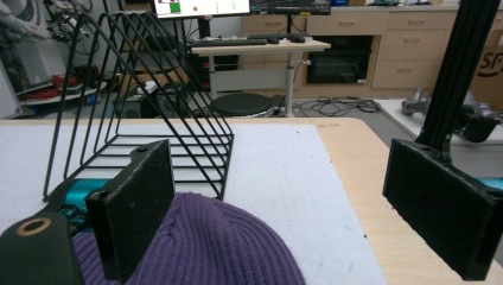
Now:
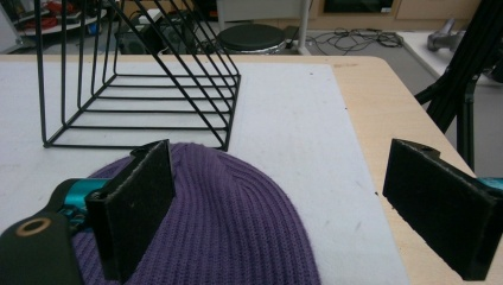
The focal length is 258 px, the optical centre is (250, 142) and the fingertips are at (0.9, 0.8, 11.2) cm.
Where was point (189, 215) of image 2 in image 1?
[187, 259]
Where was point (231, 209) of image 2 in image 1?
[229, 251]
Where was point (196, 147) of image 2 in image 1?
[194, 196]
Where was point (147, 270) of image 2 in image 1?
out of view
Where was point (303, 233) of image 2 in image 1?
[297, 272]
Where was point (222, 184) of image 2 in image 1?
[219, 228]
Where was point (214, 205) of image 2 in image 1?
[211, 248]
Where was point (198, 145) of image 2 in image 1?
[196, 194]
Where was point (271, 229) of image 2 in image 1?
[267, 268]
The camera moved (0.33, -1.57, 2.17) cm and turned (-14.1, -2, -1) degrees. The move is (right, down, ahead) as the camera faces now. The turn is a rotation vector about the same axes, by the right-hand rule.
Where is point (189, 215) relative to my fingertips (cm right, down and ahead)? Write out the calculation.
Match in image 1: (187, 259)
Lens distortion: small
Corrected for the turn = (187, 259) rotated by (14.1, 2, 1) degrees = (199, 187)
Shift in y = 187 - 215 = -28 px
Pixels from centre = 187 - 142 = 45 px
Depth = (focal length * move down - pixels from centre * move ahead) / shift = (258 * (-1.57) - 45 * 2.17) / (-28) = (-405.06 - 97.65) / (-28) = -502.71 / (-28) = 18.0 cm
Right of the camera = (x - centre x) * depth / focal length = (189 - 250) * 18.0 / 258 = -4.3 cm
Down from the camera = (y - centre y) * depth / focal length = (215 - 142) * 18.0 / 258 = 5.1 cm
From the fingertips = (right, down, depth) - fingertips = (-4.3, 5.1, 18.0) - (0.9, 0.8, 11.2) = (-5.2, 4.3, 6.8) cm
Between the fingers? no
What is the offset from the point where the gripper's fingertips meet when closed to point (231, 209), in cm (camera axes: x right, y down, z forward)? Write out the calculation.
Match in image 1: (229, 251)
Lens distortion: small
Corrected for the turn = (229, 251) rotated by (14.1, 2, 1) degrees = (238, 182)
Shift in y = 182 - 209 = -27 px
Pixels from centre = 182 - 142 = 40 px
Depth = (focal length * move down - pixels from centre * move ahead) / shift = (258 * (-1.57) - 40 * 2.17) / (-27) = (-405.06 - 86.8) / (-27) = -491.86 / (-27) = 18.2 cm
Right of the camera = (x - centre x) * depth / focal length = (231 - 250) * 18.2 / 258 = -1.3 cm
Down from the camera = (y - centre y) * depth / focal length = (209 - 142) * 18.2 / 258 = 4.7 cm
From the fingertips = (right, down, depth) - fingertips = (-1.3, 4.7, 18.2) - (0.9, 0.8, 11.2) = (-2.2, 3.9, 7.0) cm
Between the fingers? no
